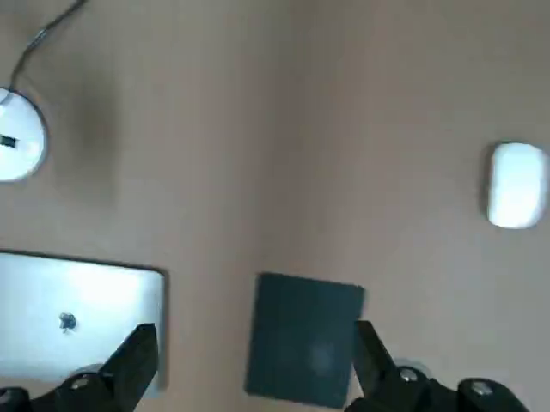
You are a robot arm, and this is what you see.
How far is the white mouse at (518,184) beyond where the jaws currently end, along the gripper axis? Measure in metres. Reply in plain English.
The axial distance from the jaws to the white mouse at (518,184) is 0.287 metres.
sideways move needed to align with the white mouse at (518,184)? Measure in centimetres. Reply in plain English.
With respect to the gripper tips, the lateral displacement of the white mouse at (518,184) is 32.6 centimetres right.
